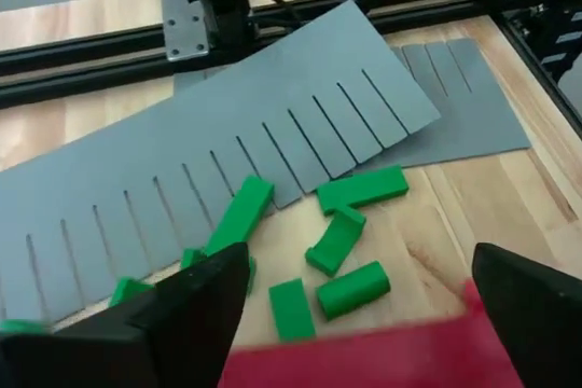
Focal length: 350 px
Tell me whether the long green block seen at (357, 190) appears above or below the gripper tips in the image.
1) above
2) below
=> 1
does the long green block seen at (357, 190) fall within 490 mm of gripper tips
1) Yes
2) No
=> 1
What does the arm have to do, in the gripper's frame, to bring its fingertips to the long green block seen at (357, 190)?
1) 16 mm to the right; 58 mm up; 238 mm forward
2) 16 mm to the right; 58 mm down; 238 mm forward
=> 2
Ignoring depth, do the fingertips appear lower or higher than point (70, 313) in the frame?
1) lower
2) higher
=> 2
